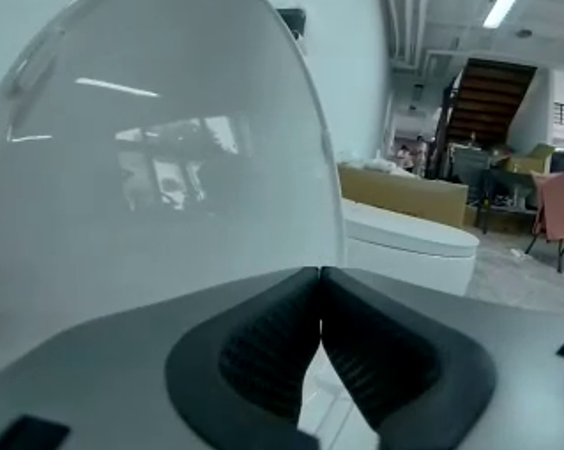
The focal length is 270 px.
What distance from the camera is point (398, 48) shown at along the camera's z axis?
328.1 centimetres

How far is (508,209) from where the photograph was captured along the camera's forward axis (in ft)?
10.167

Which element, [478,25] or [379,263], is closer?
[379,263]

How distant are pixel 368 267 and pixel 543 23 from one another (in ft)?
13.327

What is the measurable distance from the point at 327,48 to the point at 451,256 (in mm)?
1135

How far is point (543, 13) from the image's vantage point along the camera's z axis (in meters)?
1.610

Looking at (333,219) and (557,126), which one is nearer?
(333,219)

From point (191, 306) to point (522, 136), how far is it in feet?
17.127

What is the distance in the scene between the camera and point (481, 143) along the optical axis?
359.9 centimetres

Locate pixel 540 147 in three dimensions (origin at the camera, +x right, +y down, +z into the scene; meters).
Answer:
(3.977, -0.912, 2.911)

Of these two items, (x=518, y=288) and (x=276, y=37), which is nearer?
(x=276, y=37)

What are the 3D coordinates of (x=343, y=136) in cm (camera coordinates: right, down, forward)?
(44.5, -62.6, 181.3)

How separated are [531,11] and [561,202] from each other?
2.439 metres

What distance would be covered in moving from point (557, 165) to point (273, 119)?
4.943 meters

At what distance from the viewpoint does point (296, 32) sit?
0.657m

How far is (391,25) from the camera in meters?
2.669

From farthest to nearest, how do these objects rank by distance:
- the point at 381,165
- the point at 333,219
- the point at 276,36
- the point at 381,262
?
the point at 381,165
the point at 381,262
the point at 333,219
the point at 276,36

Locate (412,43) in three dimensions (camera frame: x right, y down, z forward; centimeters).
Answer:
(193.1, -260.3, 299.3)

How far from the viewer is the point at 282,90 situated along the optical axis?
25.1cm

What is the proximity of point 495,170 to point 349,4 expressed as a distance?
3.307 metres

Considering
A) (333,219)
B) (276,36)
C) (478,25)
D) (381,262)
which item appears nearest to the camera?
(276,36)

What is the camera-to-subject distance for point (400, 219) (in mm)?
1109

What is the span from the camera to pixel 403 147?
4.077 m
